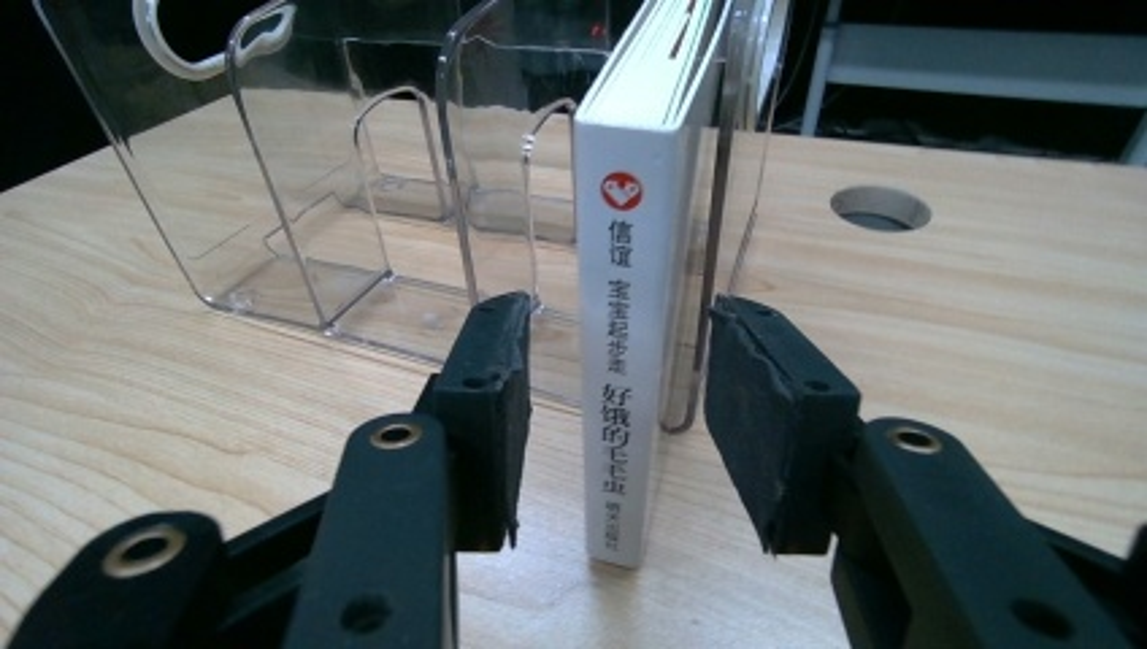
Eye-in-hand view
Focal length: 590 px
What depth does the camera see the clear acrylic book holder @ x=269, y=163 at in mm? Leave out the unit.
205
